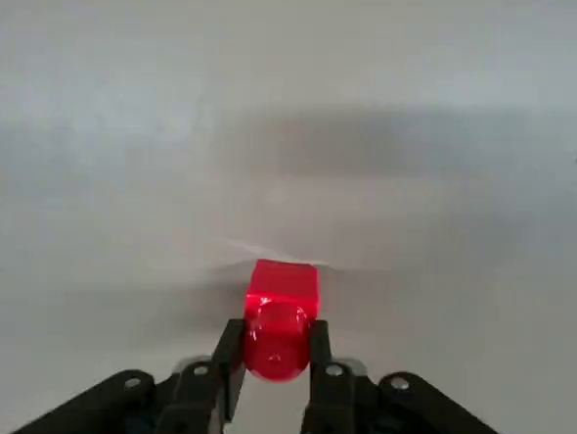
camera proximity the red block near (279, 317) vs the spot at pixel (308, 128):
The red block near (279, 317).
3D dist the red block near (279, 317) to the spot at pixel (308, 128):
8.6 cm.
line length the spot at pixel (466, 63) to the spot at pixel (304, 14):
7.8 cm.
depth reading for the spot at pixel (565, 224):
19.2 cm.
